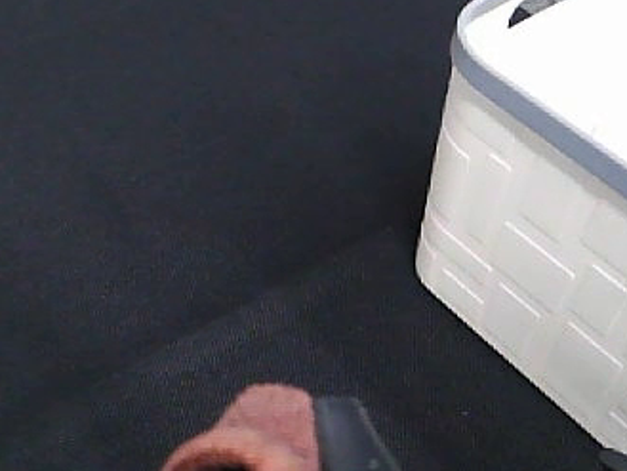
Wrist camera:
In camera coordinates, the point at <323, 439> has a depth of 4.1 inches.
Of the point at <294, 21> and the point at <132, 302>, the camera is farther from the point at <294, 21>.
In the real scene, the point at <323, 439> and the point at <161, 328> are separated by 20.8 inches, point to point.
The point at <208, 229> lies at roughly 26.8 inches from the camera.
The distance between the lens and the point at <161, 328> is 24.5 inches.
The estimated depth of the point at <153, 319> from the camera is 24.6 inches.
